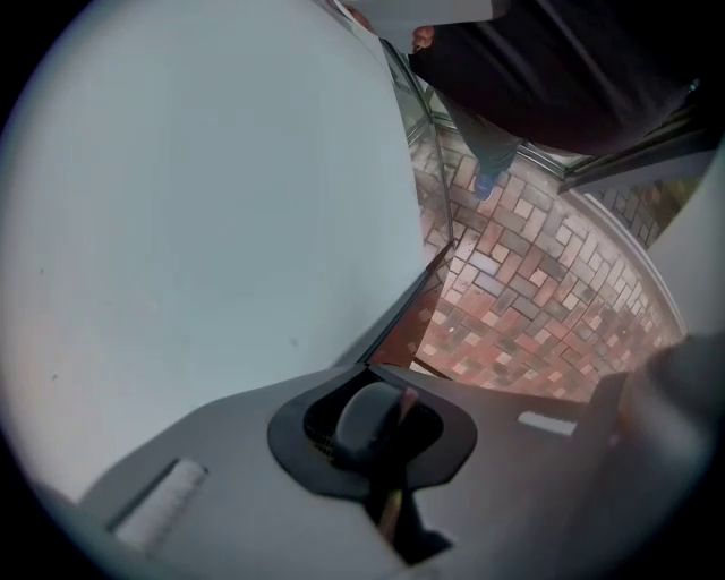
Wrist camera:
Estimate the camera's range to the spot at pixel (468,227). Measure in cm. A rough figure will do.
87 cm
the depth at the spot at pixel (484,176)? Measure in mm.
724 mm
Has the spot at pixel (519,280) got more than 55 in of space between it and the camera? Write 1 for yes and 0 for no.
0
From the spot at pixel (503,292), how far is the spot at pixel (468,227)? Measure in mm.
450 mm
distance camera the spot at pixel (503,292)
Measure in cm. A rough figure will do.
87 cm
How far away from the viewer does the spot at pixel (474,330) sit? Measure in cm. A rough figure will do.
103 cm
